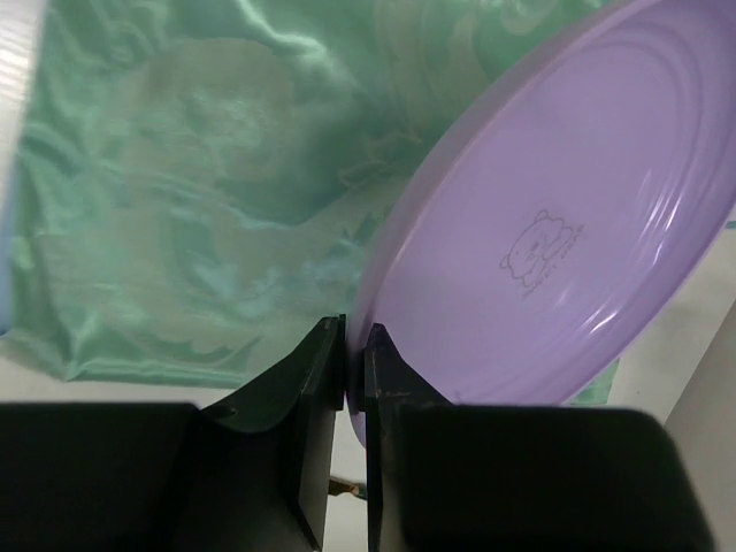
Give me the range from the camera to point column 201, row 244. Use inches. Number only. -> 10.2
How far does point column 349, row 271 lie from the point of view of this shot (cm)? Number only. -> 31.1
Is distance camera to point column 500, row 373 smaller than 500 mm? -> yep
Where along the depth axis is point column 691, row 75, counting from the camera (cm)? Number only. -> 16.0
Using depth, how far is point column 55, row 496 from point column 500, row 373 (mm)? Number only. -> 212
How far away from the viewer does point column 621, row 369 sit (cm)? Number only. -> 55.3
